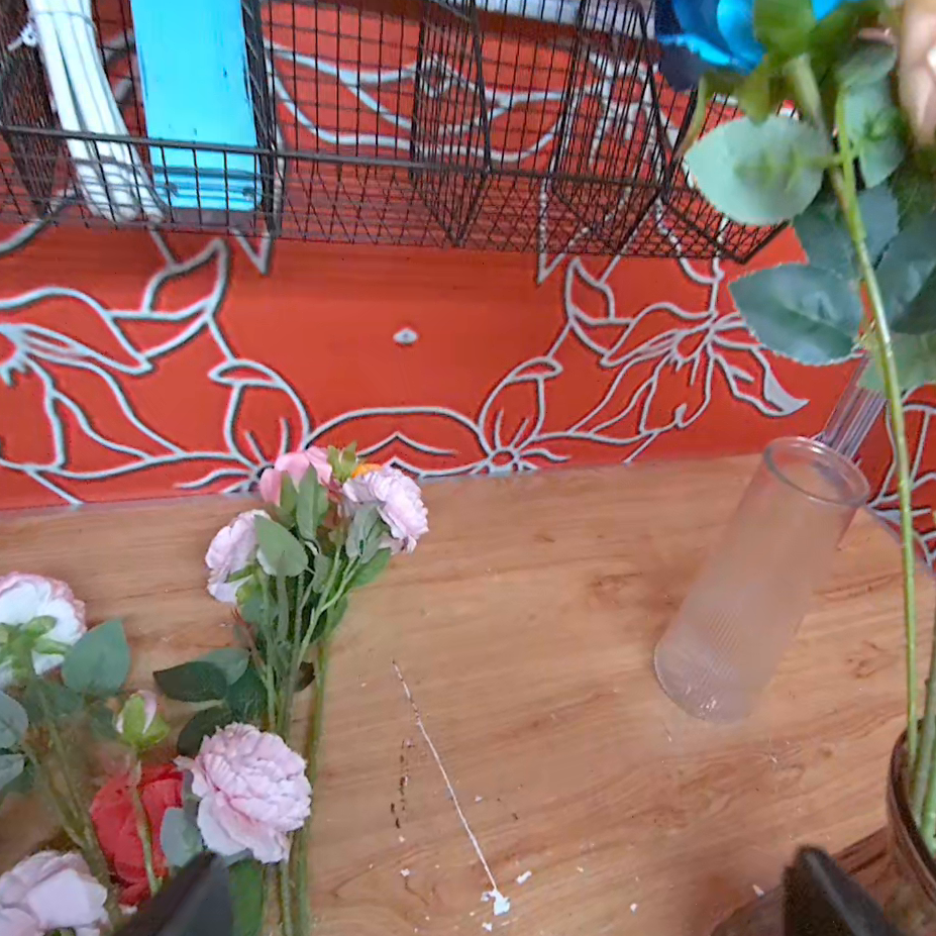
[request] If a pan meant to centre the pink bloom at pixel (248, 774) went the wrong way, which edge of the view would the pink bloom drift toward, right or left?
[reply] Left.
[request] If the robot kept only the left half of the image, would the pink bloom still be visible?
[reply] Yes.
